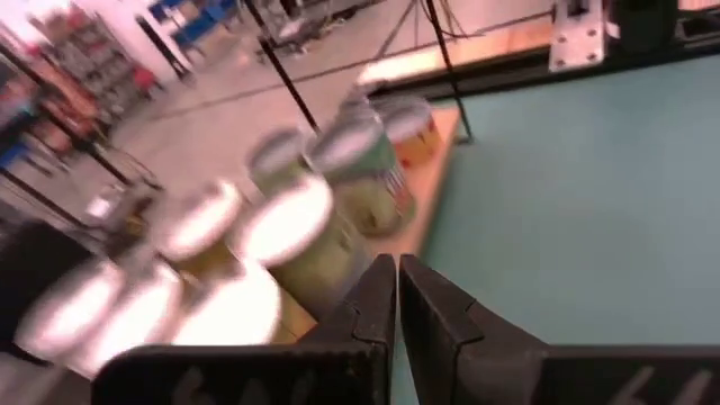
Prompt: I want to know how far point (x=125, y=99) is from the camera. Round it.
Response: Somewhere near 475 centimetres.

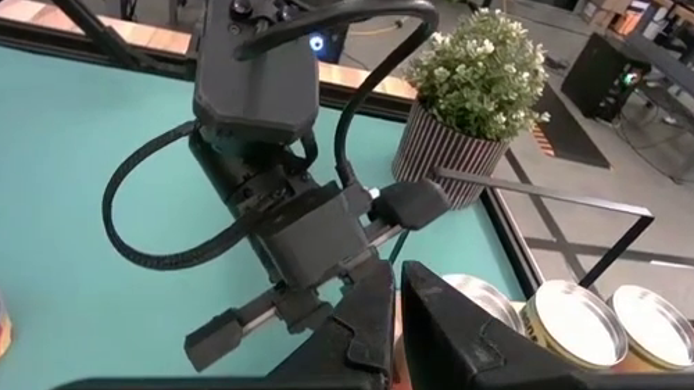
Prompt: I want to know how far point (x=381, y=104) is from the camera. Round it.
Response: Somewhere near 73 centimetres.

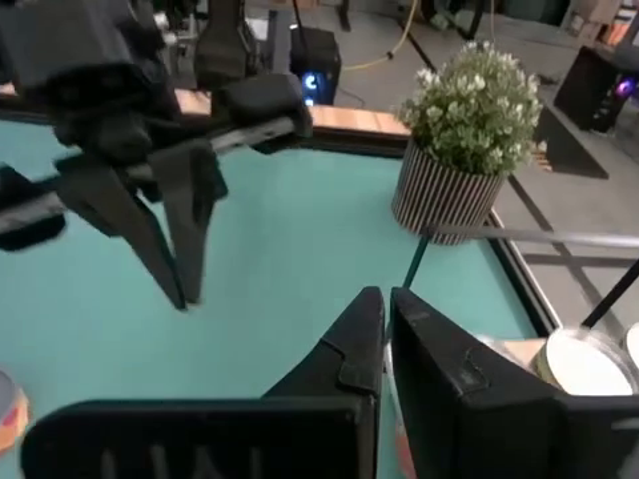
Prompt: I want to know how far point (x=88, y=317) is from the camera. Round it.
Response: Somewhere near 42 centimetres.

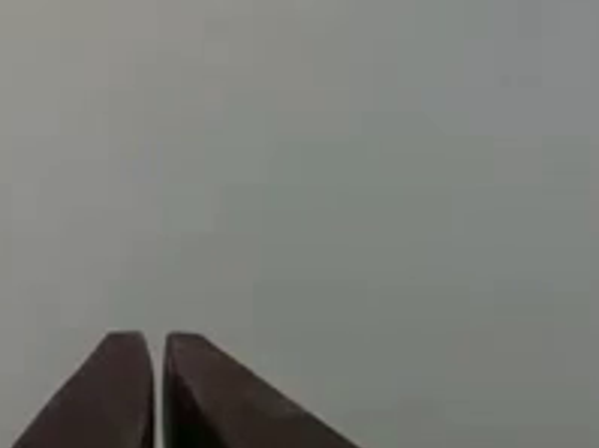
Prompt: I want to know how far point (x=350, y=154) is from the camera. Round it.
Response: Somewhere near 17 centimetres.

